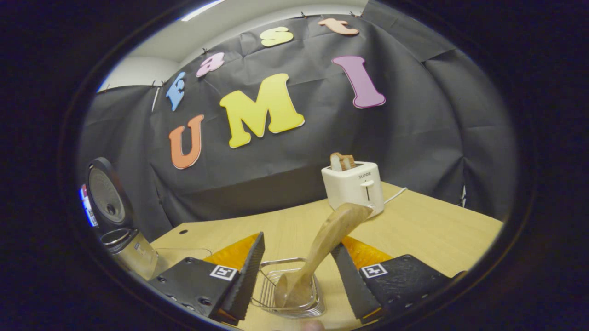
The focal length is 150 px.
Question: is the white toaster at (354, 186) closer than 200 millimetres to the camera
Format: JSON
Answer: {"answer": false}

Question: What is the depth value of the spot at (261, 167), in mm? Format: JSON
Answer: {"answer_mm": 622}

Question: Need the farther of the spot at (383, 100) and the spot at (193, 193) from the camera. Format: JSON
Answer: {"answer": "spot at (193, 193)"}

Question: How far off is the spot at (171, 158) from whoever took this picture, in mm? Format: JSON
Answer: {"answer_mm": 708}

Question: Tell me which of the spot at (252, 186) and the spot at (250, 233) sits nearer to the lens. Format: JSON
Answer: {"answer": "spot at (250, 233)"}

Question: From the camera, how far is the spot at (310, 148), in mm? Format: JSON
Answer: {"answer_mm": 578}

